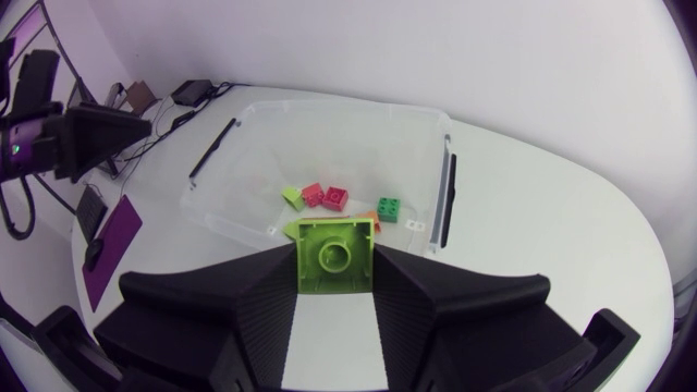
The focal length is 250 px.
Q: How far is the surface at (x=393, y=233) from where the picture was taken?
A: 36.1 centimetres.
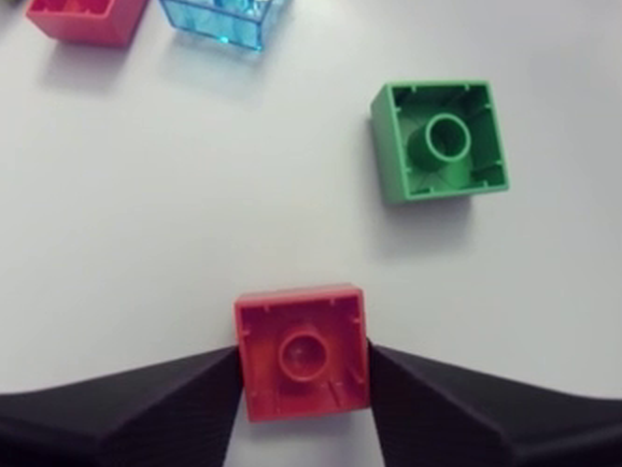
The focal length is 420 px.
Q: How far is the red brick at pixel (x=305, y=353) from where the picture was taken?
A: 9.7 centimetres.
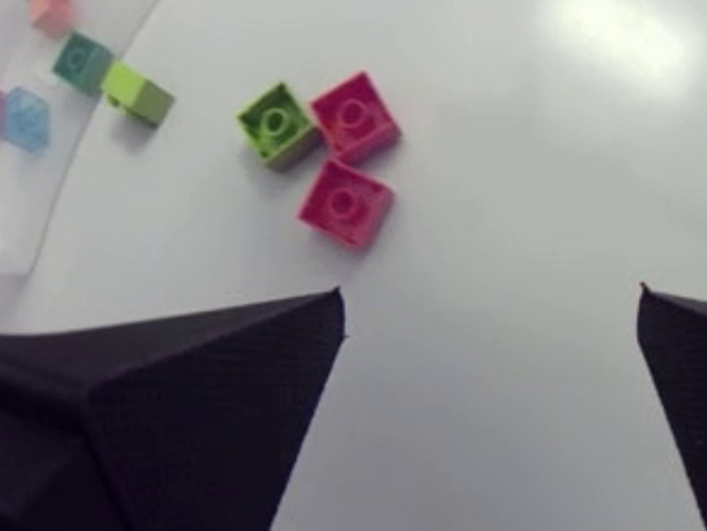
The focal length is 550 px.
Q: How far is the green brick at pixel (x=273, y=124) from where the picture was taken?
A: 26.5 centimetres.
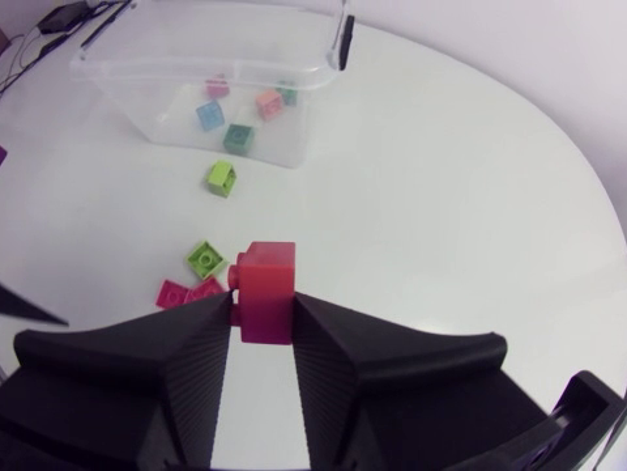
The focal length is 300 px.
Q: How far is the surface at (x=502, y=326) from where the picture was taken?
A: 30.8 centimetres.
